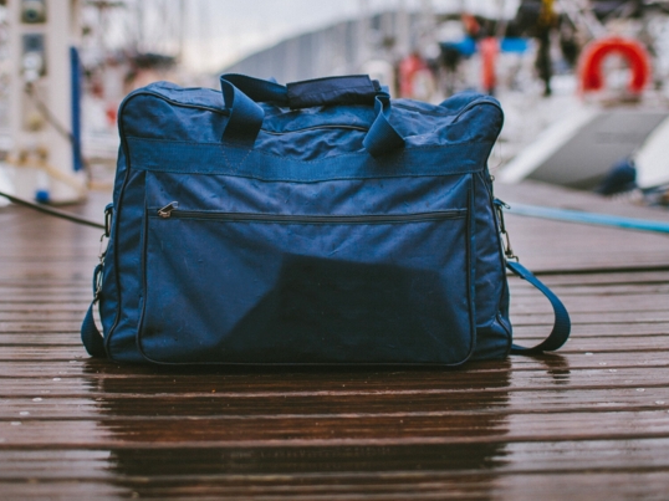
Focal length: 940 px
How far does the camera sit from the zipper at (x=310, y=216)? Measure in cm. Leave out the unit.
114.2

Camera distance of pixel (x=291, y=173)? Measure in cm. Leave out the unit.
116.6

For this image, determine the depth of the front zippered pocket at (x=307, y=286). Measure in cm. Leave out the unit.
112.9

